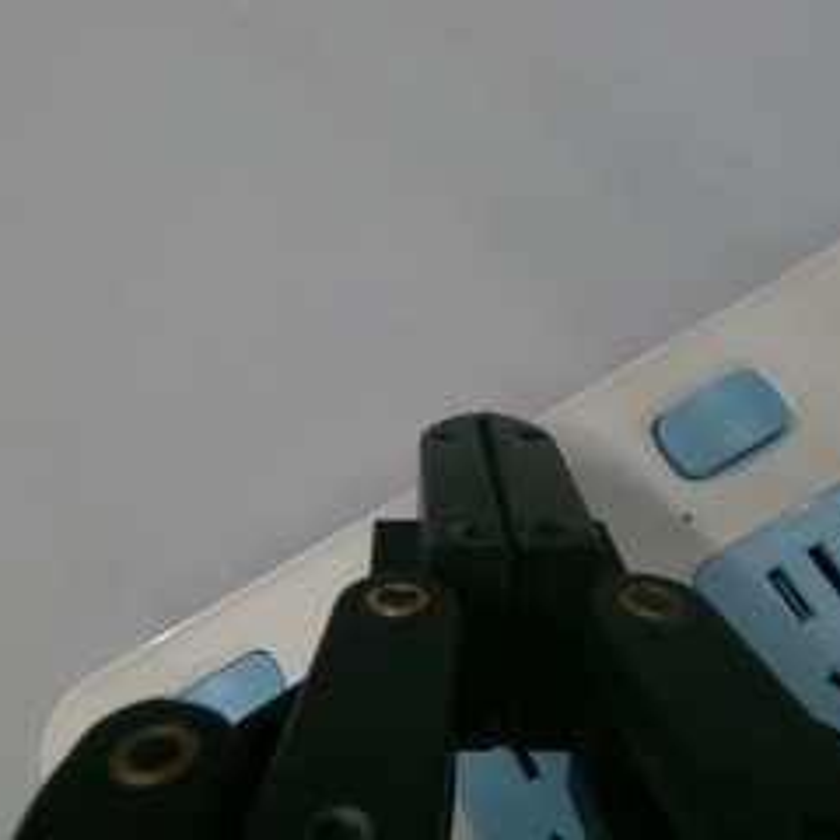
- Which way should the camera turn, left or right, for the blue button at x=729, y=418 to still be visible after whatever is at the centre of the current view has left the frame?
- Right.
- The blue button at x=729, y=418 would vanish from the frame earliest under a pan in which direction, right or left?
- Left.
